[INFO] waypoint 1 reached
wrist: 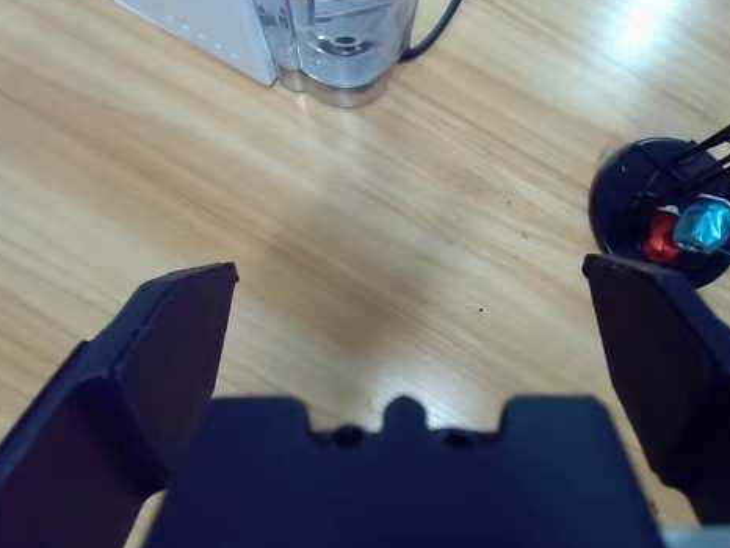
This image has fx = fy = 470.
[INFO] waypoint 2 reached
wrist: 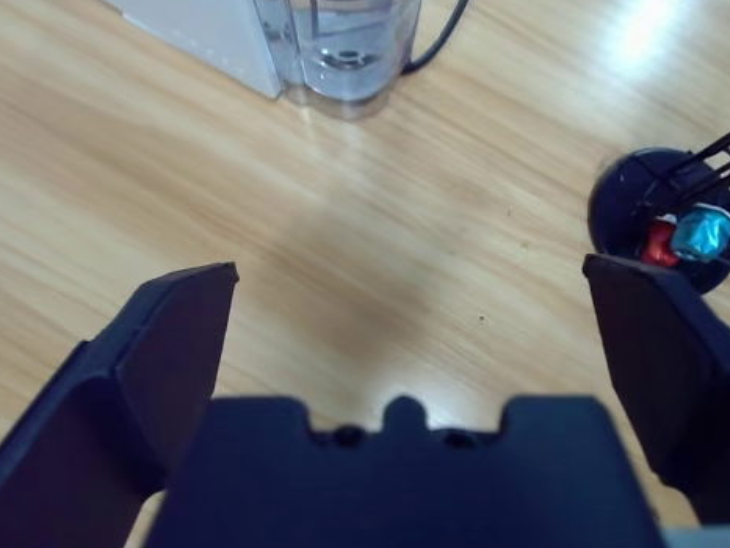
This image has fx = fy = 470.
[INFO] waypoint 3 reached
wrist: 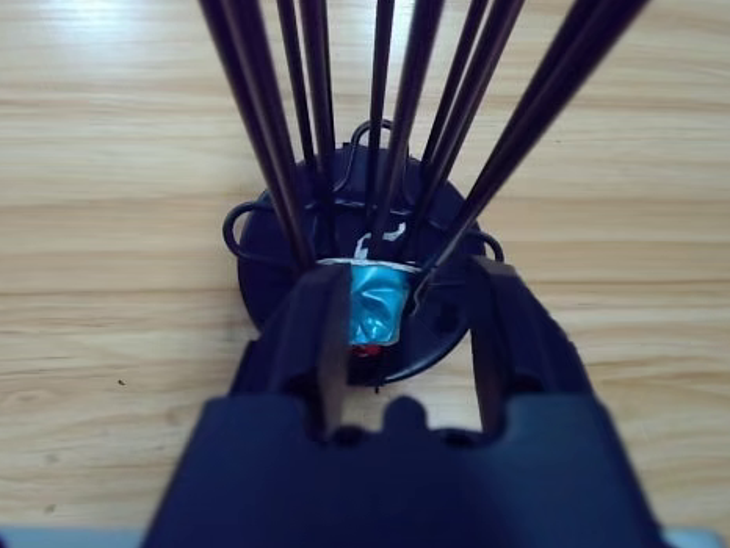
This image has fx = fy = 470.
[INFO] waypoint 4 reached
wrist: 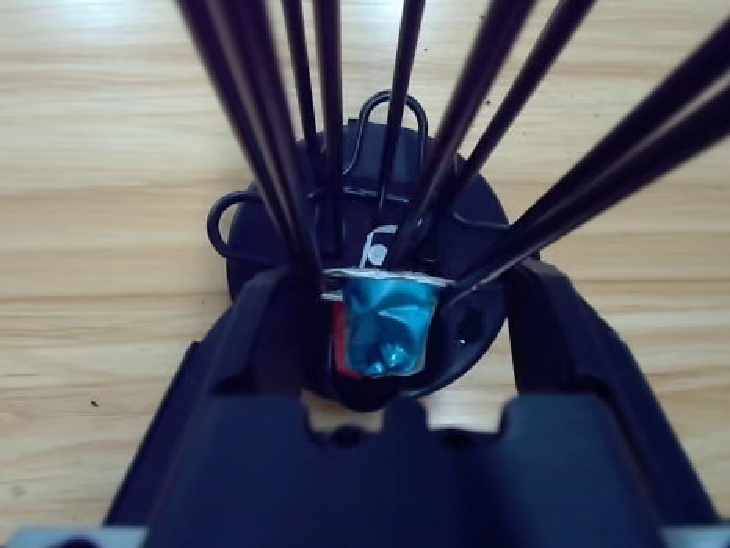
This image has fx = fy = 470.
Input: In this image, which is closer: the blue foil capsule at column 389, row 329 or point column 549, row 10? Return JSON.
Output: {"estimate": "blue foil capsule at column 389, row 329"}
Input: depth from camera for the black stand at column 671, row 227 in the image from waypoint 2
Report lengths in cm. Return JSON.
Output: {"estimate_cm": 27.8}
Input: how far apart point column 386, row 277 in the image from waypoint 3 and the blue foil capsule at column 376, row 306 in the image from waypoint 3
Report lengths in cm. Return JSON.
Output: {"estimate_cm": 0.9}
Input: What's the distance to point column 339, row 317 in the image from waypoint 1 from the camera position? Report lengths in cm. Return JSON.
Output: {"estimate_cm": 30.7}
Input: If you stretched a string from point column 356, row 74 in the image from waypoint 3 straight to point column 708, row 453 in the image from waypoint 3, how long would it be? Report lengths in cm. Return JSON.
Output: {"estimate_cm": 25.2}
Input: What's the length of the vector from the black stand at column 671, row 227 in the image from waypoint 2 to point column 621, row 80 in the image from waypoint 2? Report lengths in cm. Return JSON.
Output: {"estimate_cm": 13.4}
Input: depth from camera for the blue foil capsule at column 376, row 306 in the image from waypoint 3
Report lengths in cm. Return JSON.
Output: {"estimate_cm": 14.2}
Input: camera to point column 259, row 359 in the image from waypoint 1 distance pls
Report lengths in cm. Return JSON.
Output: {"estimate_cm": 30.2}
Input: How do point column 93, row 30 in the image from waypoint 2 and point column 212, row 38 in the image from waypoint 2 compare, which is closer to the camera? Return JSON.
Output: {"estimate": "point column 212, row 38 in the image from waypoint 2"}
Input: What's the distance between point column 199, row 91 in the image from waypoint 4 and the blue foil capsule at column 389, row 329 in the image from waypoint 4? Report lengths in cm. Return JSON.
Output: {"estimate_cm": 14.5}
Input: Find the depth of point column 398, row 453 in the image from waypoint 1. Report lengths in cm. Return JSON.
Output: {"estimate_cm": 5.0}
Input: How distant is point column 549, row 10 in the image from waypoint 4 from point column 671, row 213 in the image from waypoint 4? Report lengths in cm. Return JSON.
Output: {"estimate_cm": 11.2}
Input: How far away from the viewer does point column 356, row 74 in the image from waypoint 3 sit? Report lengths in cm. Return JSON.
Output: {"estimate_cm": 24.2}
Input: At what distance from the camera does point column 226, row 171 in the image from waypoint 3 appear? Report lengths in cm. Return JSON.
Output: {"estimate_cm": 22.6}
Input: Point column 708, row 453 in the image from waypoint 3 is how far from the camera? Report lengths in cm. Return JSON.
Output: {"estimate_cm": 20.3}
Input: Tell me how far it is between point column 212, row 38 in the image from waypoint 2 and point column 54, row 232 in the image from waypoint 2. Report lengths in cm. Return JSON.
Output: {"estimate_cm": 16.2}
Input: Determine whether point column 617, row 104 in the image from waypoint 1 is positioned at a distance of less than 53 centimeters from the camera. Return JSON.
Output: {"estimate": true}
